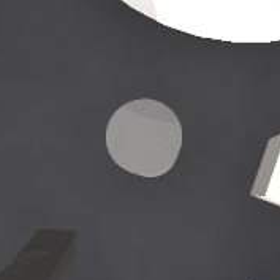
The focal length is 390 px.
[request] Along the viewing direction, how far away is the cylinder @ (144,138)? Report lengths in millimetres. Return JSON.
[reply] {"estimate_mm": 126}
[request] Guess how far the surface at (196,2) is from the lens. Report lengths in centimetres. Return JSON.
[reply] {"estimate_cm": 17.2}
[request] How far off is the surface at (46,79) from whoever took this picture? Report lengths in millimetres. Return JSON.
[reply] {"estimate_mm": 185}
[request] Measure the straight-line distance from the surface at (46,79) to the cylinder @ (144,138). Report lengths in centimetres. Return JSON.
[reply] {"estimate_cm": 7.9}
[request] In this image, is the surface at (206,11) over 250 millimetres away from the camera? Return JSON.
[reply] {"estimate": false}
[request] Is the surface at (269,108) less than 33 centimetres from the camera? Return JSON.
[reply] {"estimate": true}
